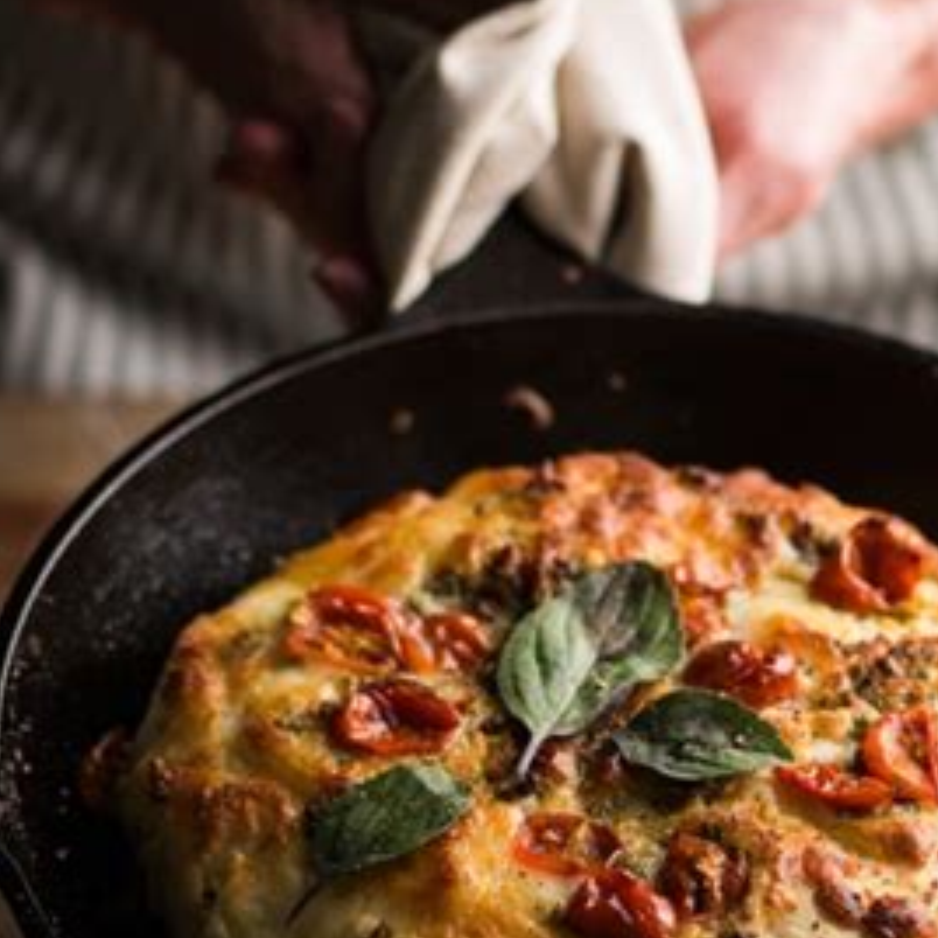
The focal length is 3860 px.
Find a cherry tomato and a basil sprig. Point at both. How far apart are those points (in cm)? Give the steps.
Cherry tomato: pixel (876, 565), depth ≈ 87.6 cm
Basil sprig: pixel (589, 649), depth ≈ 83.1 cm
Difference across the image ≈ 6.7 cm
Depth difference = 87.6 − 83.1 = 4.5 cm
Total distance = √(difference across the image² + depth difference²) = √(6.7² + 4.5²) = 8.1 cm
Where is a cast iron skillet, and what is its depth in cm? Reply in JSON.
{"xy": [708, 414], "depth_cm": 95.3}
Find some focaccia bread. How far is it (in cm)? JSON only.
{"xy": [635, 855], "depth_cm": 79.8}
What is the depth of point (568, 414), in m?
0.956
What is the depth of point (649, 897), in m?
0.785
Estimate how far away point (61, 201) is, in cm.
119.0
